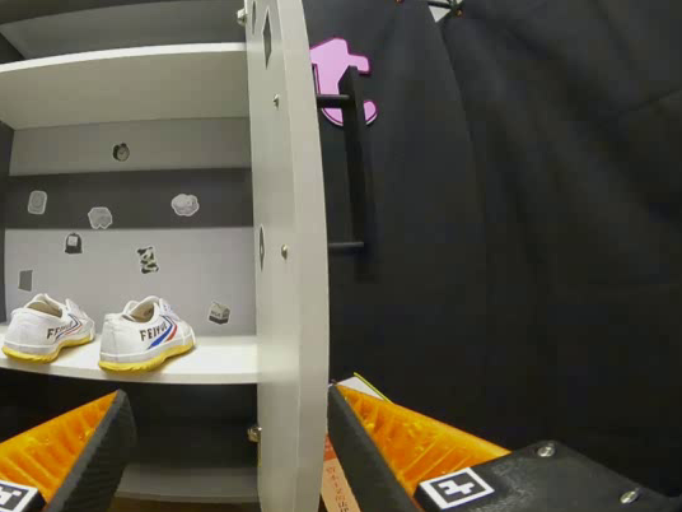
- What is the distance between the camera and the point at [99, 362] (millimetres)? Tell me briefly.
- Somewhere near 382 millimeters.
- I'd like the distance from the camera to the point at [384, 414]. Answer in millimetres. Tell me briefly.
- Somewhere near 138 millimeters.
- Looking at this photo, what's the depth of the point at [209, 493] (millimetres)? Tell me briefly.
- Approximately 418 millimeters.
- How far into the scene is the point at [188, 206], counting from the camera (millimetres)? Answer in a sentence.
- It's 704 millimeters away.
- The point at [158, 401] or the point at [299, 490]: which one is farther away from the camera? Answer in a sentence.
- It would be the point at [158, 401].
